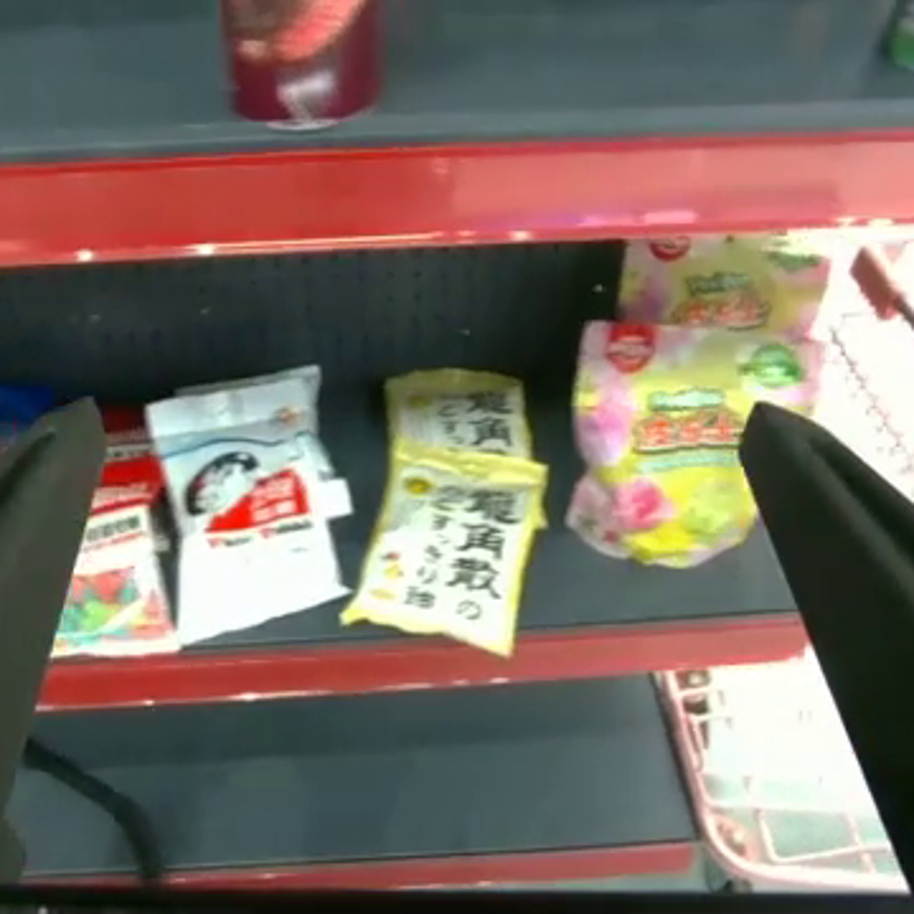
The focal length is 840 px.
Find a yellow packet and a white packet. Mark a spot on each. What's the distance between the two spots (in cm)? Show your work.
Yellow packet: at (445, 567), depth: about 66.8 cm
White packet: at (260, 572), depth: about 66.9 cm
Offset across the image: about 14.7 cm
Depth offset = 66.9 - 66.8 = 0.1 cm
Straight-line distance = sqrt(offset across the image^2 + depth offset^2) = sqrt(14.7^2 + 0.1^2) = 14.7 cm
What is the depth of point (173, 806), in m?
0.957
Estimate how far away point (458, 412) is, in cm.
78.7
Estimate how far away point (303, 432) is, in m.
0.733
